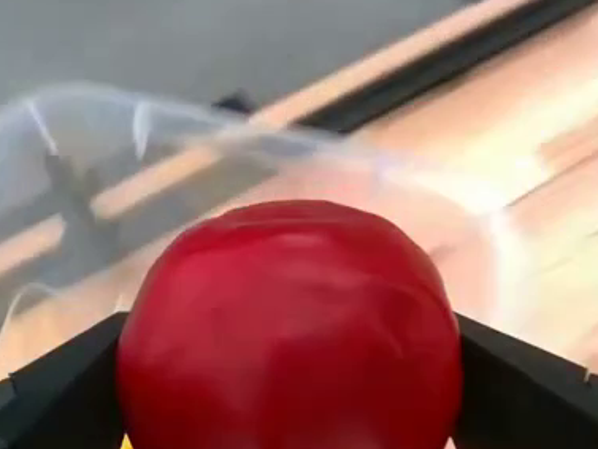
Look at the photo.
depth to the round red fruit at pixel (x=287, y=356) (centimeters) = 7
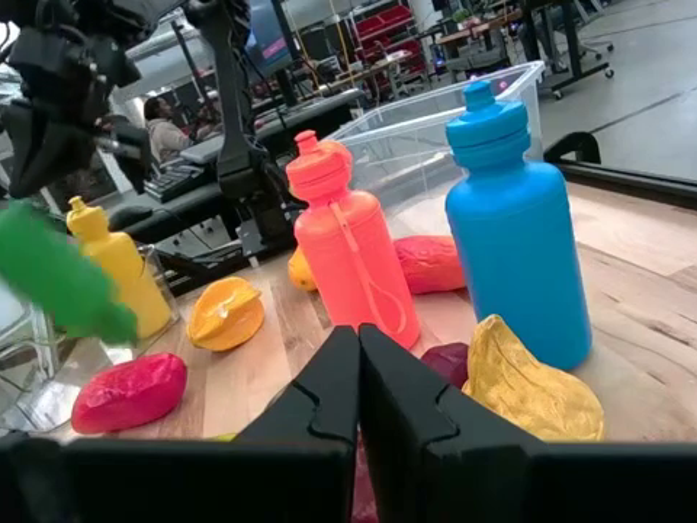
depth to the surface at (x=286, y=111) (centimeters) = 131
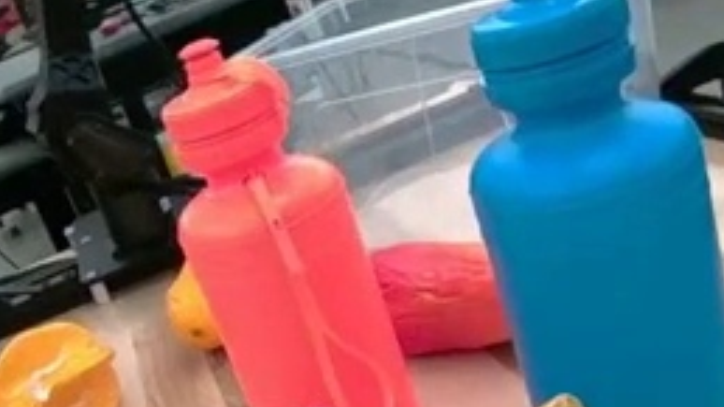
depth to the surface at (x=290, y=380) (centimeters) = 38
